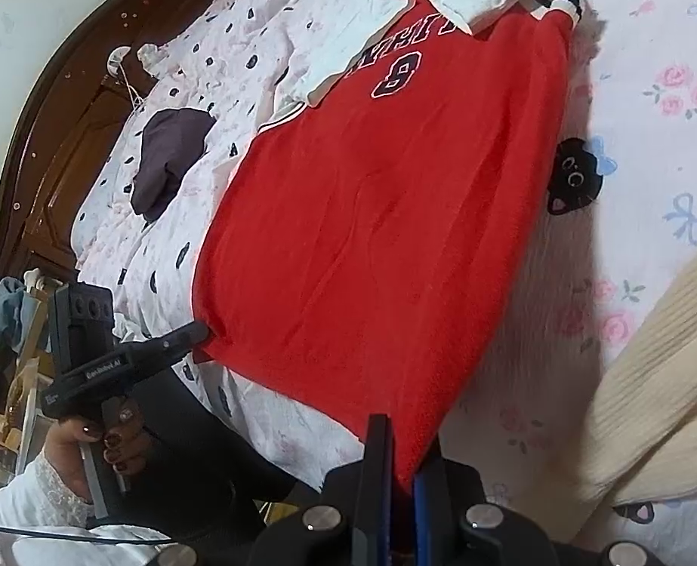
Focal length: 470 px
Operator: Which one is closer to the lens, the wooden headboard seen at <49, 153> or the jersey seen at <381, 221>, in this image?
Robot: jersey
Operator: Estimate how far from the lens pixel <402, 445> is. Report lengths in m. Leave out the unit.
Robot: 0.100
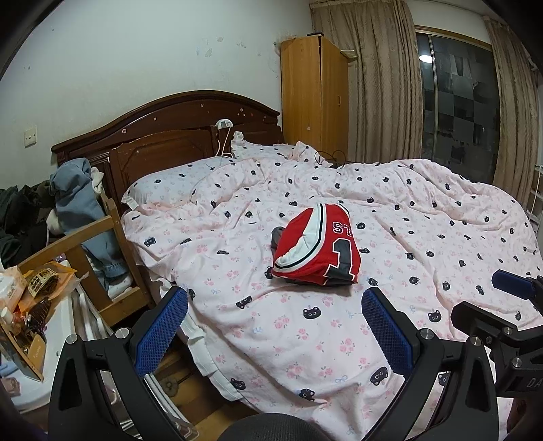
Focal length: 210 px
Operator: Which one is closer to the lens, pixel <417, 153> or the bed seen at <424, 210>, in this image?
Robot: bed seen at <424, 210>
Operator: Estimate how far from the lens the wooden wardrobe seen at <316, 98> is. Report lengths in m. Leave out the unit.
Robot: 1.520
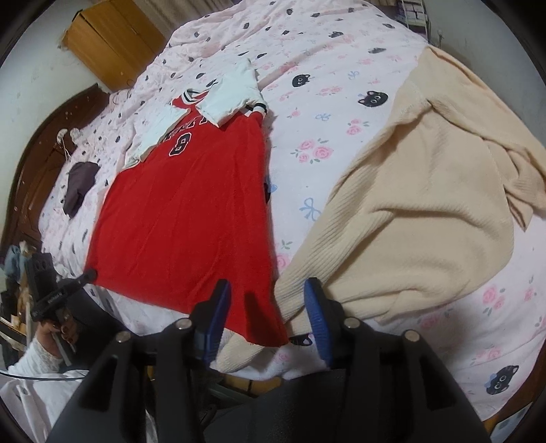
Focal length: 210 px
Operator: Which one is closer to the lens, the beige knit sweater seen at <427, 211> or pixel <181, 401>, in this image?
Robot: pixel <181, 401>
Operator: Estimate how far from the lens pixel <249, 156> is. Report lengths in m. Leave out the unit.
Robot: 0.183
